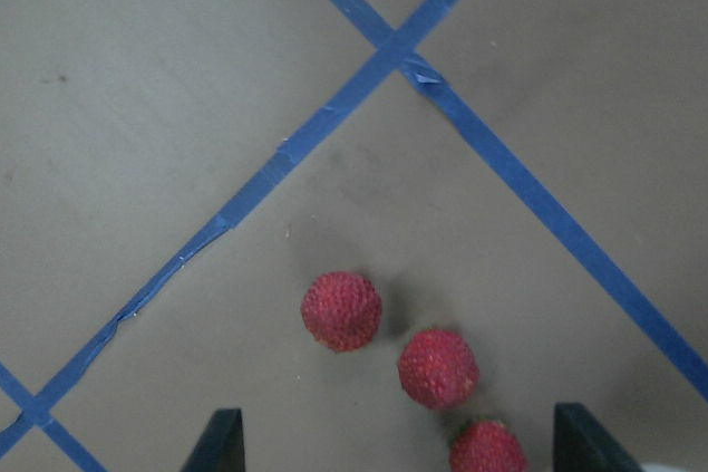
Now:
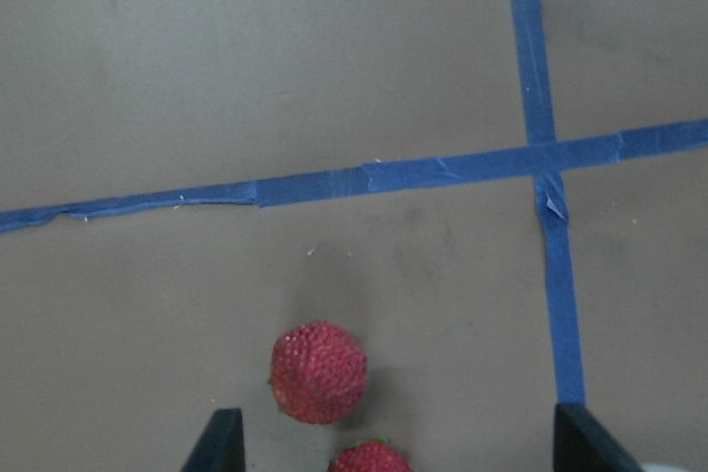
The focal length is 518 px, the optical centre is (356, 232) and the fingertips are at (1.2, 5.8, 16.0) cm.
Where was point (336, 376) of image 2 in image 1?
[345, 304]
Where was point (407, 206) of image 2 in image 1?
[327, 155]
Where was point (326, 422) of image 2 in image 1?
[367, 339]
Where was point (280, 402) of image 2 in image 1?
[328, 347]
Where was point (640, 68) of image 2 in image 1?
out of view
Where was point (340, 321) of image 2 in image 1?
[340, 267]
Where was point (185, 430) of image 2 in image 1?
[297, 409]
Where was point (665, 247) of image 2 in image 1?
[529, 43]
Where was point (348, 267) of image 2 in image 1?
[319, 225]
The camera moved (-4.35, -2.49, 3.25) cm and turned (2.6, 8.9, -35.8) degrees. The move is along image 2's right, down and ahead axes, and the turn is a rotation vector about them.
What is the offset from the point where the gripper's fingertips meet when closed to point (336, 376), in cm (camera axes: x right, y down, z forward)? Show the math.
In image 1: (345, 304)
Lens distortion: small
Without the rotation = (345, 304) rotated by (-2.6, -8.9, 35.8) degrees = (220, 283)
Shift in x = 220 − 336 = -116 px
Pixels from centre = 220 − 356 = -136 px
Depth = (focal length × move right − pixels from centre × move ahead) ÷ shift = (518 × (-4.35) − (-136) × 3.25) ÷ (-116) = (-2253.3 − (-442)) ÷ (-116) = -1811.3 ÷ (-116) = 15.6 cm
Right of the camera = (x − centre x) × depth ÷ focal length = (336 − 356) × 15.6 ÷ 518 = -0.6 cm
Down from the camera = (y − centre y) × depth ÷ focal length = (376 − 232) × 15.6 ÷ 518 = 4.3 cm
Offset = (right, down, depth) − fingertips = (-0.6, 4.3, 15.6) − (1.2, 5.8, 16.0) = (-1.8, -1.5, -0.4) cm
Between the fingers? maybe
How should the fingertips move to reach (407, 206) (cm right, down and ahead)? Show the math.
In image 1: (327, 155)
Lens distortion: small
Without the rotation = (327, 155) rotated by (-2.6, -8.9, 35.8) degrees = (295, 150)
Shift in x = 295 − 407 = -112 px
Pixels from centre = 295 − 356 = -61 px
Depth = (focal length × move right − pixels from centre × move ahead) ÷ shift = (518 × (-4.35) − (-61) × 3.25) ÷ (-112) = (-2253.3 − (-198.25)) ÷ (-112) = -2055.05 ÷ (-112) = 18.3 cm
Right of the camera = (x − centre x) × depth ÷ focal length = (407 − 356) × 18.3 ÷ 518 = 1.8 cm
Down from the camera = (y − centre y) × depth ÷ focal length = (206 − 232) × 18.3 ÷ 518 = -0.9 cm
Offset = (right, down, depth) − fingertips = (1.8, -0.9, 18.3) − (1.2, 5.8, 16.0) = (0.6, -6.7, 2.3) cm
Between the fingers? no
